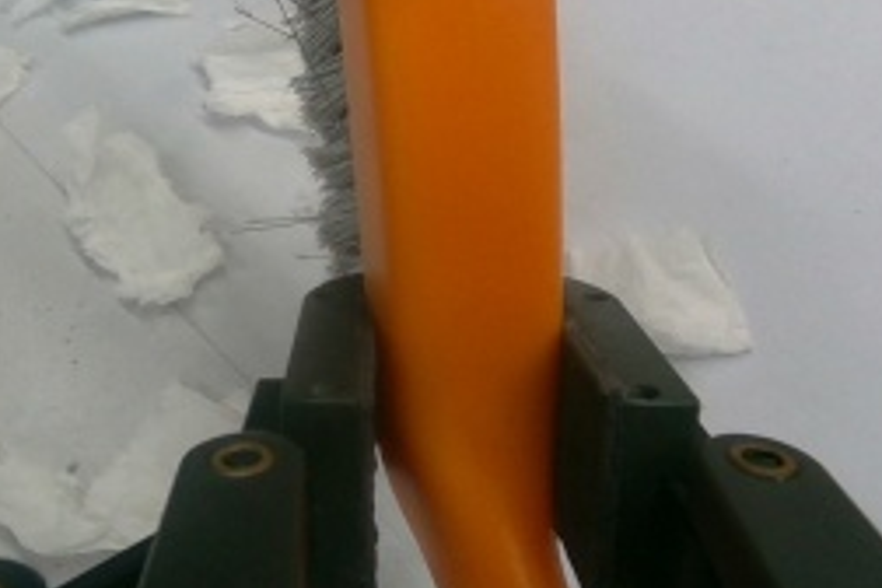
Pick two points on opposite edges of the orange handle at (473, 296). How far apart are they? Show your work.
True size ≈ 2.2 cm
Edges: (373, 304), (558, 290)
Apparent size = √((558 - 373)² + (304 - 290)²) = 186 px
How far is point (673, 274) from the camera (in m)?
0.219
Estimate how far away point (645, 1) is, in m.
0.279
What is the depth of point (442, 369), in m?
0.088
